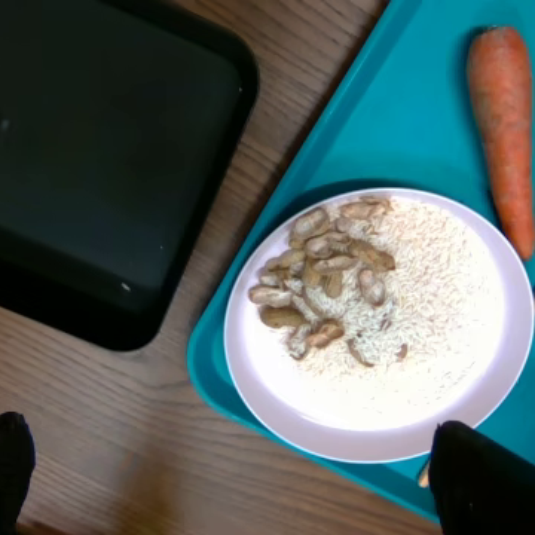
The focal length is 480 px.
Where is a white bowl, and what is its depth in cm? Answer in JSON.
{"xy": [348, 445], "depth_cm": 32.7}
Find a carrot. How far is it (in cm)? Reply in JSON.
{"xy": [497, 60], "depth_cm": 23.7}
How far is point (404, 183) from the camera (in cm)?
28.3
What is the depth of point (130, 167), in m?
0.287
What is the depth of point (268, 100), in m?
0.276
